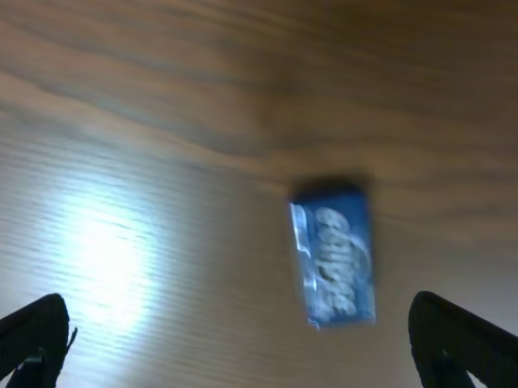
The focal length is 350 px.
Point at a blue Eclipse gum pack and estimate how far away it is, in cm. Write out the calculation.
Pixel: (330, 217)
Endpoints: (299, 262), (372, 253)
Size in the image = sqrt((372 - 299)**2 + (262 - 253)**2) = 74 px
Real size ~ 4.0 cm
Depth = focal length * real size / size in the image = 350 * 4.0 / 74 = 18.9 cm
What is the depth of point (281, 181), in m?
0.20
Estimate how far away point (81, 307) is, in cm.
22.3
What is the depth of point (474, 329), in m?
0.07
